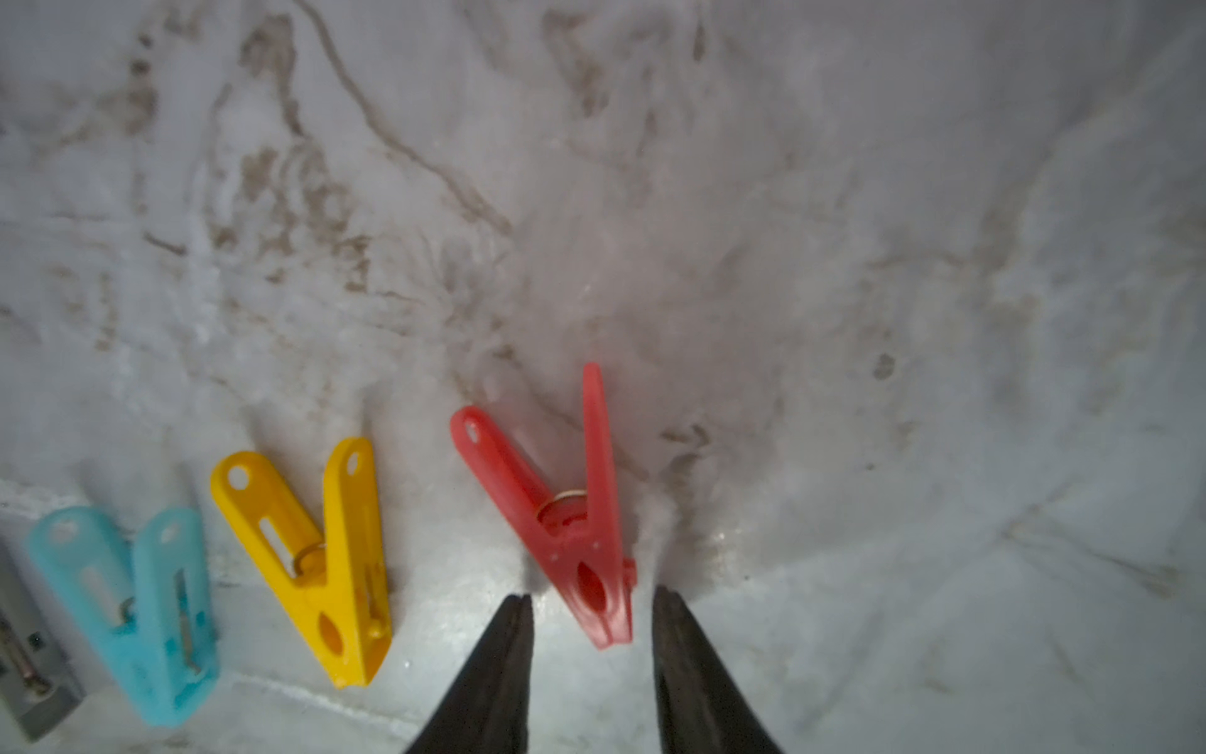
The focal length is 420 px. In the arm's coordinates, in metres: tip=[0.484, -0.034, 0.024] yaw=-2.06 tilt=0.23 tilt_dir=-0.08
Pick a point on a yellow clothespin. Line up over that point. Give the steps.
Yellow clothespin: at (333, 592)
Where the gripper would land: (597, 616)
Offset right in the picture ≈ -0.056 m
Offset up in the picture ≈ 0.009 m
Picture right, in the arm's axes = (cos(yaw), sin(yaw)) = (cos(-2.06), sin(-2.06)) = (-0.470, -0.883)
Picture up, in the arm's axes = (-sin(yaw), cos(yaw)) = (0.883, -0.470)
Move = offset right × picture right + offset up × picture up = -0.056 × (-0.470, -0.883) + 0.009 × (0.883, -0.470) = (0.034, 0.045) m
Goal = tip + move = (0.484, -0.034) + (0.034, 0.045) = (0.518, 0.011) m
Distance to move = √(0.034² + 0.045²) = 0.056 m
Lined up already (within 0.02 m)? 0.056 ≥ 0.02, so no
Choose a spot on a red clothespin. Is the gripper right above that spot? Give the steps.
Red clothespin: at (588, 577)
Where the gripper would land: (597, 616)
Offset right in the picture ≈ -0.002 m
Offset up in the picture ≈ 0.014 m
Picture right, in the arm's axes = (cos(yaw), sin(yaw)) = (cos(-2.06), sin(-2.06)) = (-0.470, -0.883)
Picture up, in the arm's axes = (-sin(yaw), cos(yaw)) = (0.883, -0.470)
Move = offset right × picture right + offset up × picture up = -0.002 × (-0.470, -0.883) + 0.014 × (0.883, -0.470) = (0.013, -0.005) m
Goal = tip + move = (0.484, -0.034) + (0.013, -0.005) = (0.497, -0.039) m
Distance to move = √(0.013² + (-0.005)²) = 0.014 m
Lined up (within 0.02 m)? 0.014 < 0.02, so yes
